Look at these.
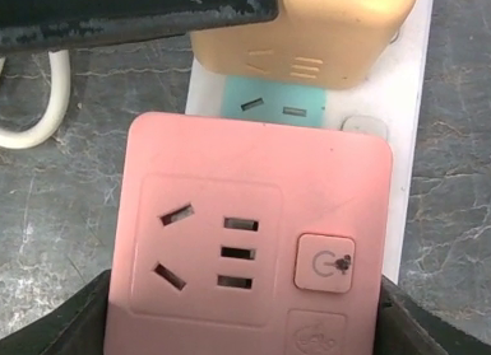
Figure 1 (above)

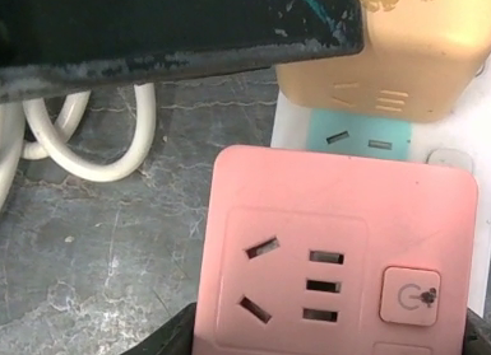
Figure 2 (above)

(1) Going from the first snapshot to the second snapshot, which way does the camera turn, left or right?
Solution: left
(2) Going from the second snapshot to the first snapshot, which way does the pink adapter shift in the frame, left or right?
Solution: left
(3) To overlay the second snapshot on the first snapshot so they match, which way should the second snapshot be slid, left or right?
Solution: left
